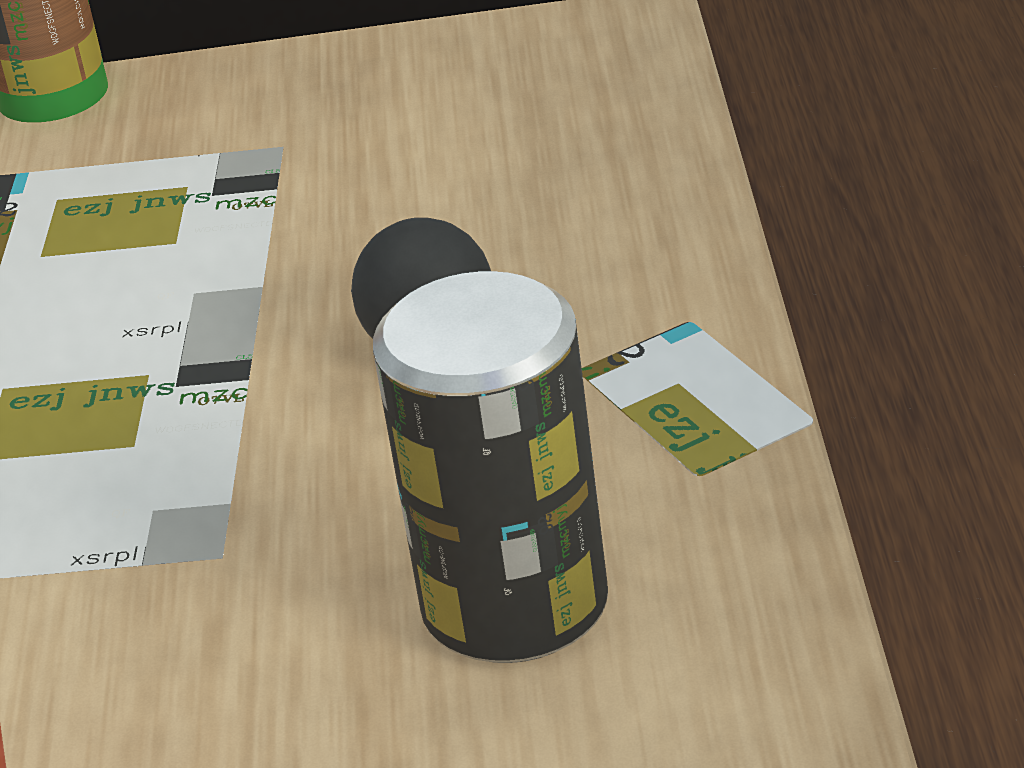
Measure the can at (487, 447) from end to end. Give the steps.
Real size: about 13.3 cm
Opposite edges: (466, 273), (513, 662)
Size in the image = sqrt((513 - 466)^2 + (662 - 273)^2) = 392 px
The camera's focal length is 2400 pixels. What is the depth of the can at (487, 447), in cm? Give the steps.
Distance = focal length * real size / size in the image = 2400 * 13.3 / 392 = 81.4 cm
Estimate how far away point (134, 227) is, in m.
1.080
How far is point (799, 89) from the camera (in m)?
2.606
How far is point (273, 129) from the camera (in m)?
1.138
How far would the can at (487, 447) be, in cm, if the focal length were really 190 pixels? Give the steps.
Distance = focal length * real size / size in the image = 190 * 13.3 / 392 = 6.4 cm
